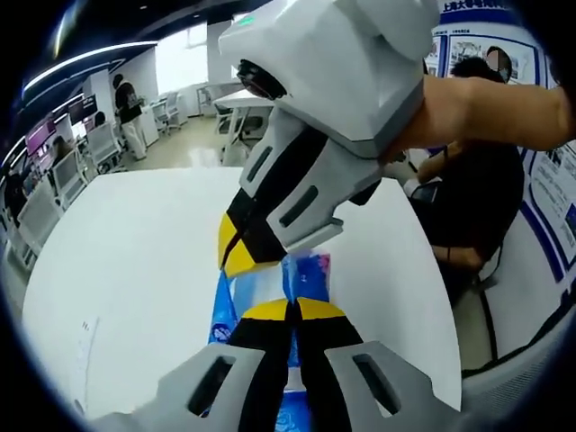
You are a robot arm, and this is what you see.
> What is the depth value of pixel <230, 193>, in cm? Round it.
38 centimeters
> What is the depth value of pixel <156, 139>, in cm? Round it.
272 centimeters
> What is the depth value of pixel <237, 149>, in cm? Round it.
203 centimeters
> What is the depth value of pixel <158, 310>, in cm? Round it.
19 centimeters
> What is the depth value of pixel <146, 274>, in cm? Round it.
23 centimeters
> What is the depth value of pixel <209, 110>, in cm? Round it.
367 centimeters
